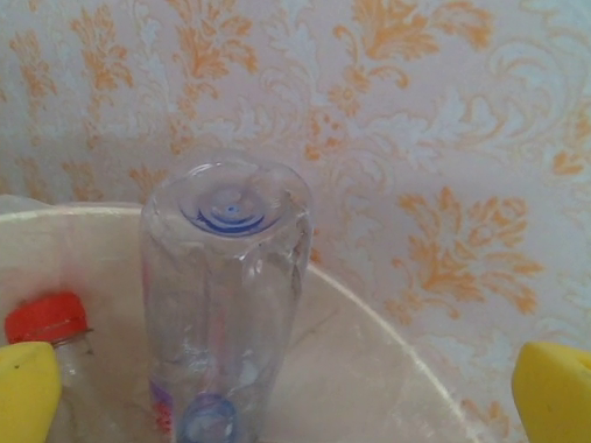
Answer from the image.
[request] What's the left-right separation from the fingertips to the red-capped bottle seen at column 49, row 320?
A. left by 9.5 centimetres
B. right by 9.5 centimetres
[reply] A. left by 9.5 centimetres
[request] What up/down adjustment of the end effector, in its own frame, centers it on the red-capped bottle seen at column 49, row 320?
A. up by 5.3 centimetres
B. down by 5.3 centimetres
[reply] B. down by 5.3 centimetres
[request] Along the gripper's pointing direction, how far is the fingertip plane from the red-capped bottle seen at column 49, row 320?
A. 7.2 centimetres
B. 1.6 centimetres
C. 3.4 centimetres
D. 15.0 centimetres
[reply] A. 7.2 centimetres
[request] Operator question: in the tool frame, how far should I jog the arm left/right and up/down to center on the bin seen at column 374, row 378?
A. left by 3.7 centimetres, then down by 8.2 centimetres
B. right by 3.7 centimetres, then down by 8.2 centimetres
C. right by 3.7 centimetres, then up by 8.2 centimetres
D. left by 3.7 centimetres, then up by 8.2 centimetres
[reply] B. right by 3.7 centimetres, then down by 8.2 centimetres
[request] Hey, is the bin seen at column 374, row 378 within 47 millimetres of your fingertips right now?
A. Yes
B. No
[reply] B. No
